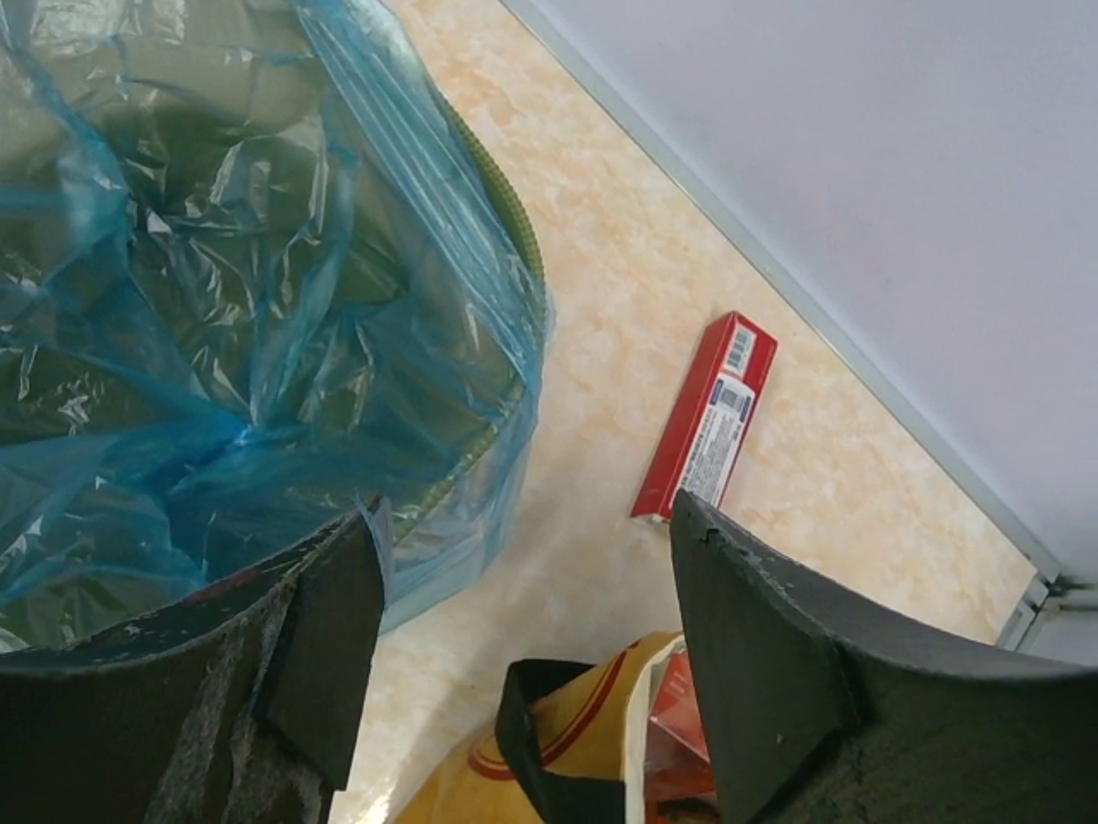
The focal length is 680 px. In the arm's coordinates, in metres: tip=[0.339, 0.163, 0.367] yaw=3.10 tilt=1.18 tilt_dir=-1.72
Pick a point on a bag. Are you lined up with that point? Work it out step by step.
Bag: at (206, 309)
Spot straight below the gripper: (469, 546)
Gap right in the image ≈ -0.099 m
Gap up in the image ≈ 0.089 m
Image right, in the arm's axes = (cos(yaw), sin(yaw)) = (cos(3.10), sin(3.10)) = (-0.999, 0.042)
Image up, in the arm's axes = (-sin(yaw), cos(yaw)) = (-0.042, -0.999)
Move = gap right · image right + gap up · image up = -0.099 · (-0.999, 0.042) + 0.089 · (-0.042, -0.999) = (0.095, -0.093) m
New position = tip + move = (0.339, 0.163) + (0.095, -0.093) = (0.434, 0.070) m
Length of the move = √(0.095² + (-0.093)²) = 0.133 m
Lined up (within 0.02 m)? 0.133 ≥ 0.02, so no
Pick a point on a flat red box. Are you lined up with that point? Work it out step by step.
Flat red box: at (707, 412)
Spot straight below the gripper: (469, 546)
Gap right in the image ≈ 0.215 m
Gap up in the image ≈ 0.129 m
Image right, in the arm's axes = (cos(yaw), sin(yaw)) = (cos(3.10), sin(3.10)) = (-0.999, 0.042)
Image up, in the arm's axes = (-sin(yaw), cos(yaw)) = (-0.042, -0.999)
Move = gap right · image right + gap up · image up = 0.215 · (-0.999, 0.042) + 0.129 · (-0.042, -0.999) = (-0.220, -0.120) m
New position = tip + move = (0.339, 0.163) + (-0.220, -0.120) = (0.119, 0.043) m
Length of the move = √((-0.220)² + (-0.120)²) = 0.251 m
Lined up (within 0.02 m)? 0.251 ≥ 0.02, so no
